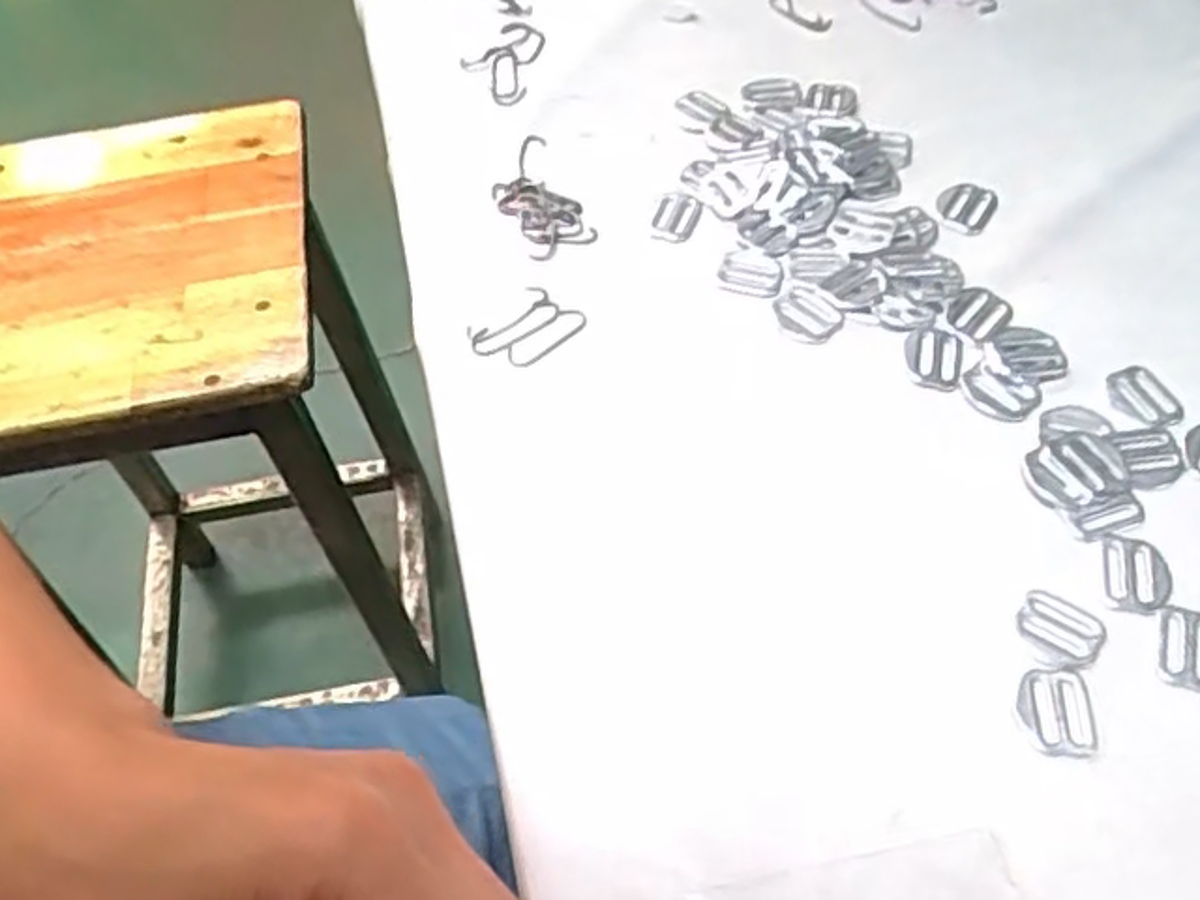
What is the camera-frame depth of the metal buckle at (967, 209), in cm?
46.2
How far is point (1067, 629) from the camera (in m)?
0.35
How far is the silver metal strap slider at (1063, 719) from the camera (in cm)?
33.7
